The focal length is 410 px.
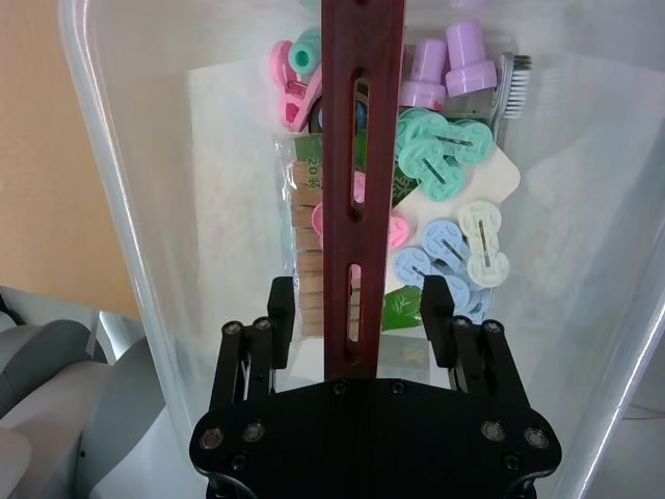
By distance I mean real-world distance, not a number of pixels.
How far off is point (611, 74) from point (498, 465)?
0.225 meters

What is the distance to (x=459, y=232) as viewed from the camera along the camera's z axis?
253 mm

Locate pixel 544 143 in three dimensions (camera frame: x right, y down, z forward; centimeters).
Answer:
(13.2, -6.5, 24.9)

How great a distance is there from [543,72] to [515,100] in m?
0.023

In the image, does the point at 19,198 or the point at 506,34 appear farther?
the point at 19,198

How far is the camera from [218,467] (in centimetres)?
10.3

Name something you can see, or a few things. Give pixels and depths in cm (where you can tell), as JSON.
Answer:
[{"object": "clips", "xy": [442, 155], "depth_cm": 23.1}, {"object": "handle", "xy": [338, 104]}, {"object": "basket wall", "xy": [135, 208]}]

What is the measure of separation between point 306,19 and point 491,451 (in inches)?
9.34

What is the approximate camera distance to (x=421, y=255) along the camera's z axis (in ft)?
0.850

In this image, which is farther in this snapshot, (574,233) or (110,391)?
(110,391)

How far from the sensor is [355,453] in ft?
0.344

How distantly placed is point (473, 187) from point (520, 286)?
0.308 ft

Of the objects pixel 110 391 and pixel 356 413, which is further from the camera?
pixel 110 391

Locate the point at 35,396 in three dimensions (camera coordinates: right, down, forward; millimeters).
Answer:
(-356, 177, 488)

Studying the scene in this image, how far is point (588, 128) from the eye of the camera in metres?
0.239

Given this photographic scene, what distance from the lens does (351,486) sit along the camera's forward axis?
0.098 m

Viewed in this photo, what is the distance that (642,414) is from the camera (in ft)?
3.044

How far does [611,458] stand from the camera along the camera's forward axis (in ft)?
3.242
